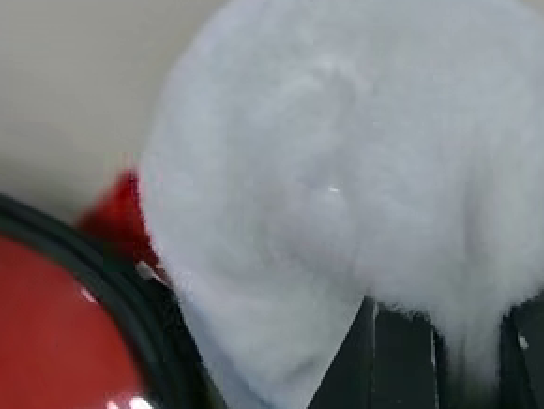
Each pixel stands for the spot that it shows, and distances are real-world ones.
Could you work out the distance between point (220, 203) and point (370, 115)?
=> 2.4 centimetres
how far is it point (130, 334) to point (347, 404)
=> 10.5 centimetres
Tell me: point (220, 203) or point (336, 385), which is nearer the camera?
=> point (336, 385)
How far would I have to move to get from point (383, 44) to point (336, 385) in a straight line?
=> 4.1 centimetres
